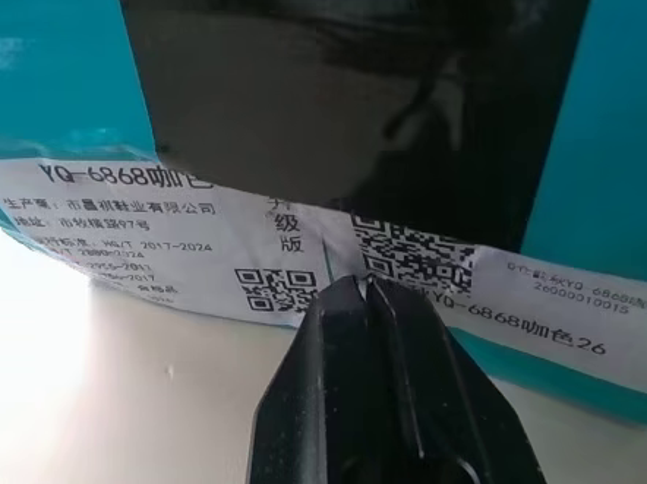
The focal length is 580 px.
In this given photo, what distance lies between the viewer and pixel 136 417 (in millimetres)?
115

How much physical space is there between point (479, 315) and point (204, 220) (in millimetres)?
48

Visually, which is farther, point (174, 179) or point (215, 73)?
point (174, 179)

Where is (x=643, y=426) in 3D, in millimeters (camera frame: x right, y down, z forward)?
(55, 32, 97)

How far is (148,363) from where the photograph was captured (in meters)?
0.123

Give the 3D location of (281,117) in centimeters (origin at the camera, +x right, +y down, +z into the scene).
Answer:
(-0.5, -1.5, 7.2)

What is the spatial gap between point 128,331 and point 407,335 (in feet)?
0.255

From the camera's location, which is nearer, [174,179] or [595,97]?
[595,97]

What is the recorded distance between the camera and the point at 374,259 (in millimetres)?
91

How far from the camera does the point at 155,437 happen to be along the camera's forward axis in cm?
11.2

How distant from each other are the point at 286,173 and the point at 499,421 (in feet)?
0.139

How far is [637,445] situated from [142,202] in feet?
0.305

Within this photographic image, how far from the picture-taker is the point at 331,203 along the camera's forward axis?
8.4 cm

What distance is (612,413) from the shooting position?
99 millimetres

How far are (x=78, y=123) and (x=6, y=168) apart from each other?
2.6 cm

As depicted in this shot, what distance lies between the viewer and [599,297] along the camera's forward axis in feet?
0.258

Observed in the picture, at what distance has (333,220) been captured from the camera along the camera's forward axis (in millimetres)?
86

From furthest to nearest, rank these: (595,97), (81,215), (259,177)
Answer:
(81,215) > (259,177) > (595,97)

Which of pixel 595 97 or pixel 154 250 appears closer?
pixel 595 97

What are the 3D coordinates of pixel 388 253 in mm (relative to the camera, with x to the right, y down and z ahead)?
(10, 2, 89)

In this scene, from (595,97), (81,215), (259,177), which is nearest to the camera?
(595,97)

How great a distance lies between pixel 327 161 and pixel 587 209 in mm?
32

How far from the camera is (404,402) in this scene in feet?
0.211
